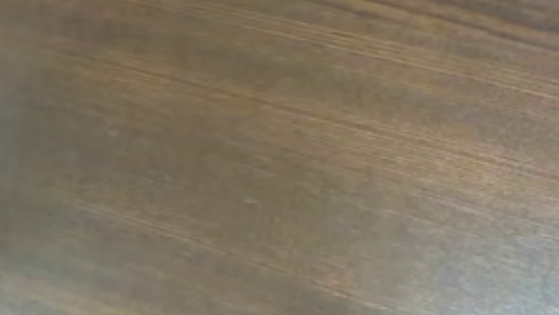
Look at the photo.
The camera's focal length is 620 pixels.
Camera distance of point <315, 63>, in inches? approximately 16.4 inches
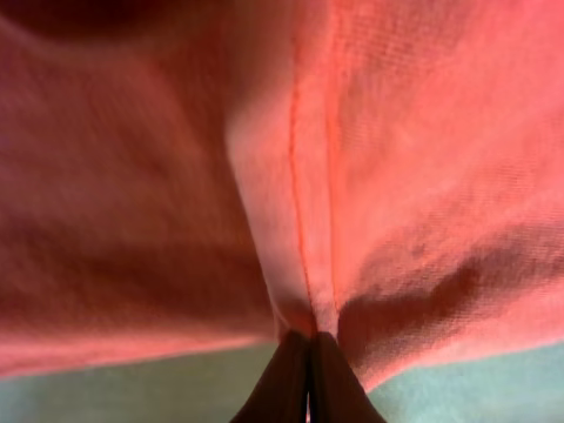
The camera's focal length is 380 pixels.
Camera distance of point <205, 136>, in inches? approximately 2.8 inches
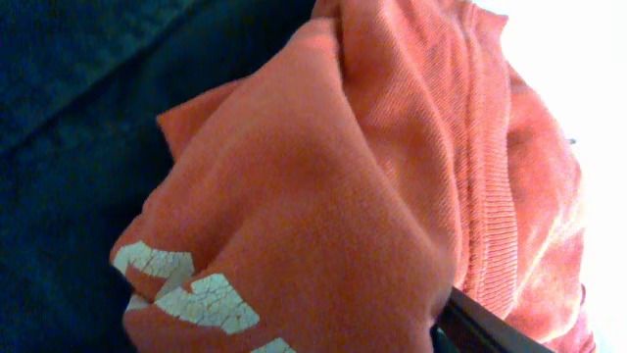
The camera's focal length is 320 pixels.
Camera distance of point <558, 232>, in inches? approximately 4.9 inches
